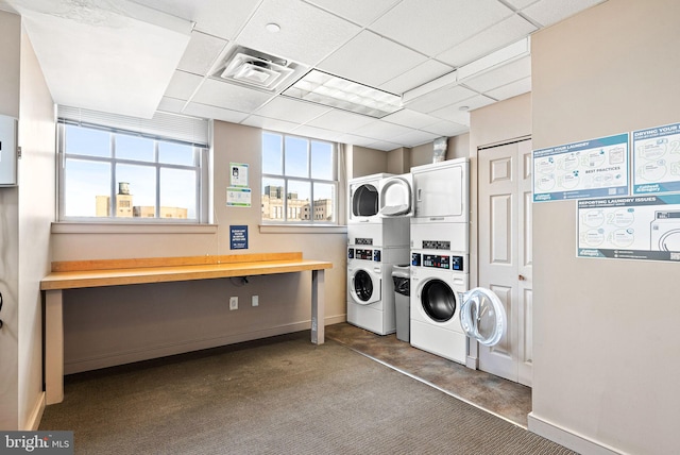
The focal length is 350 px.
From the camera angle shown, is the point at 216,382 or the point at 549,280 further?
the point at 216,382

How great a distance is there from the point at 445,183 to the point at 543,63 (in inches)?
59.5

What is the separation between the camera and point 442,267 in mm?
3666

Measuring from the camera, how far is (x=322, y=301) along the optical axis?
409 centimetres

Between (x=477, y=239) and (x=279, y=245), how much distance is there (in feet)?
7.71

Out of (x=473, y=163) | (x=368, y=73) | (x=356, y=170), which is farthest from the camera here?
(x=356, y=170)

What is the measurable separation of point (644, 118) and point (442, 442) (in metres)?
2.16

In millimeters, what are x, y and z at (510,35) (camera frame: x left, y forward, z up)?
(-1131, 2350, 1271)

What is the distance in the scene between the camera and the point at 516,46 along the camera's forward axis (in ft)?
7.97

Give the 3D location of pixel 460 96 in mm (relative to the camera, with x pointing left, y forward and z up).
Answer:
(-1073, 3154, 1168)

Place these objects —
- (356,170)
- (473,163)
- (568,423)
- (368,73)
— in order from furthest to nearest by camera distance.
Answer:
(356,170), (473,163), (368,73), (568,423)

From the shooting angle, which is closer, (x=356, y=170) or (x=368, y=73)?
(x=368, y=73)

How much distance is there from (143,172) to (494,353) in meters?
3.93

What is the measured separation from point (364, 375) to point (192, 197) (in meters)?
2.68

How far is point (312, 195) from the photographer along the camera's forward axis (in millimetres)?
4961

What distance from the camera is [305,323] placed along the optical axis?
15.5 feet

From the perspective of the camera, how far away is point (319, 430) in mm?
2340

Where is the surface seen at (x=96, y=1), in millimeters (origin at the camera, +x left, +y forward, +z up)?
(1281, 1861, 1186)

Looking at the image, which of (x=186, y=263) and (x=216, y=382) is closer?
(x=216, y=382)

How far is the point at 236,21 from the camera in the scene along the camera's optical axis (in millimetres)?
2195

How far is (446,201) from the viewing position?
11.9ft

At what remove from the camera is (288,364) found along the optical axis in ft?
11.4

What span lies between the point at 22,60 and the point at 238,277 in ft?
8.91
